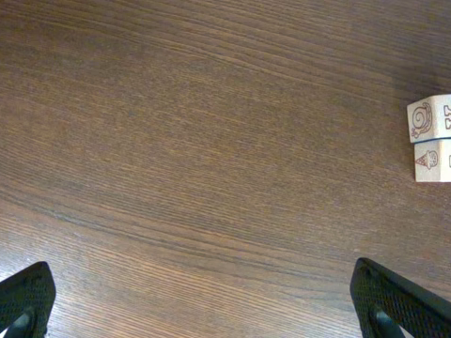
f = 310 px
hmm, the block at 449,159... left of my hand or right?
A: right
B: left
Answer: A
How far ahead, along the approach direction, is the block at 449,159 from the gripper fingers?
A: 12.2 cm
B: 6.0 cm
Answer: A
